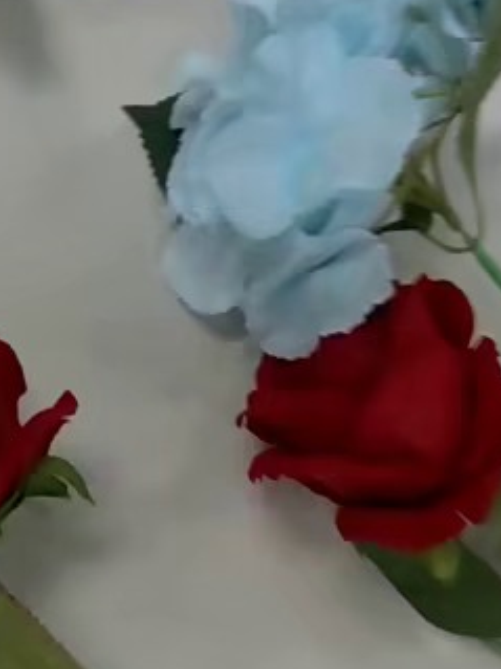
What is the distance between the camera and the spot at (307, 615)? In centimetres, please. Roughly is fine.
around 27 centimetres
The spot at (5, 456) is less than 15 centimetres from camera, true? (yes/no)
no
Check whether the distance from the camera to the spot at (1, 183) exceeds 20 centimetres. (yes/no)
yes
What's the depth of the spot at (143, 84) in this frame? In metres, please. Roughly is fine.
around 0.33 metres
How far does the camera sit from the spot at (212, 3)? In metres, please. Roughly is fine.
around 0.36 metres
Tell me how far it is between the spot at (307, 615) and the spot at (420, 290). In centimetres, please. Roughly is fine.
around 11 centimetres
